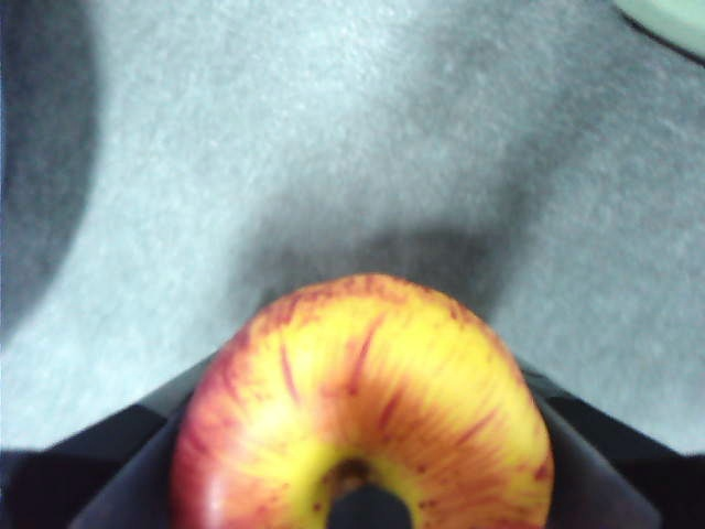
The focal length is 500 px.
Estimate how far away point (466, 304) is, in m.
0.139
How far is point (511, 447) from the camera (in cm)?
7.6
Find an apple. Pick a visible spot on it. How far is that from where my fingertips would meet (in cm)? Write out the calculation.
Where the fingertips would meet: pixel (360, 358), depth ≈ 13.4 cm
Apple: pixel (364, 397), depth ≈ 7.5 cm
Forward = object depth - fingertip depth = 7.5 - 13.4 = -5.9 cm
Right of the fingertips ≈ 0.1 cm
Down from the fingertips ≈ -0.6 cm
Total distance = √(forward² + right² + down²) = √((-5.9)² + 0.1² + (-0.6)²) = 5.9 cm
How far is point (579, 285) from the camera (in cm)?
13.9
